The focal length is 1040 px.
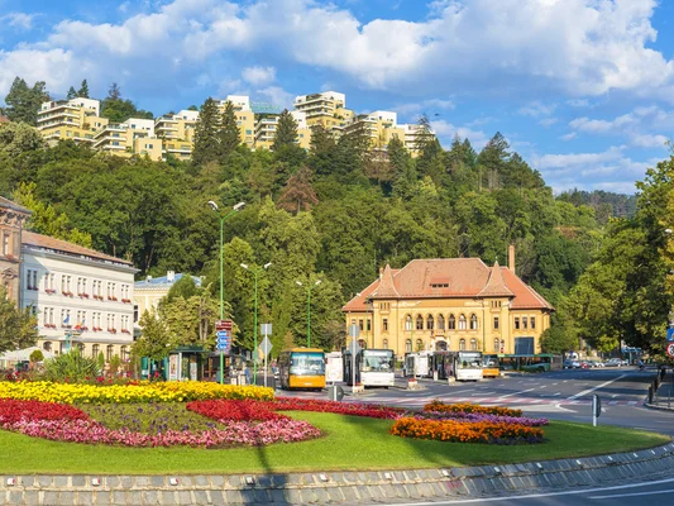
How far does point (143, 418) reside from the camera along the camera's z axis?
21.6 meters

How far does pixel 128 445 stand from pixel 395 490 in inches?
208

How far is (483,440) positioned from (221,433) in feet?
17.7

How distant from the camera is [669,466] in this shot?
2150 cm

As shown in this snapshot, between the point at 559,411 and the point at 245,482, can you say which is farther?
the point at 559,411

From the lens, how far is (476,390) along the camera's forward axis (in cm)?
6757

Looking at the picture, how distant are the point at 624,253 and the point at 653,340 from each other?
9.46 m

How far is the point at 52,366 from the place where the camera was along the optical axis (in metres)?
32.6

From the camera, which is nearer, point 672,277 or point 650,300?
point 672,277

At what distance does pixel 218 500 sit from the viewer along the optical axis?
1538 cm

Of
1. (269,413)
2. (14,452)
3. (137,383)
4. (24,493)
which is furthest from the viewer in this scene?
(137,383)

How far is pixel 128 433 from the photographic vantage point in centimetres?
1937

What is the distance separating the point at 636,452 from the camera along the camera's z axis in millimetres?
21071

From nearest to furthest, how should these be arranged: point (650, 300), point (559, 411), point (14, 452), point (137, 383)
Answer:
1. point (14, 452)
2. point (137, 383)
3. point (559, 411)
4. point (650, 300)

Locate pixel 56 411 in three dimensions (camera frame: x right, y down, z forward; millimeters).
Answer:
(-5836, 3299, 21530)

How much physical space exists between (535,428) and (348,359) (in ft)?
169

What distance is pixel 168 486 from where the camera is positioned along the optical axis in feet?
50.0

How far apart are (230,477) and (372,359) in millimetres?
55776

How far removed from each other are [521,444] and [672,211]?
4041 centimetres

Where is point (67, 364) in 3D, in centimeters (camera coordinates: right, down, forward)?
(-841, 350, 3235)

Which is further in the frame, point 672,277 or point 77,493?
point 672,277

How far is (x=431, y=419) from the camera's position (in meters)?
24.2

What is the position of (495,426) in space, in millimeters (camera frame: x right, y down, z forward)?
(3316, 3649, 21861)
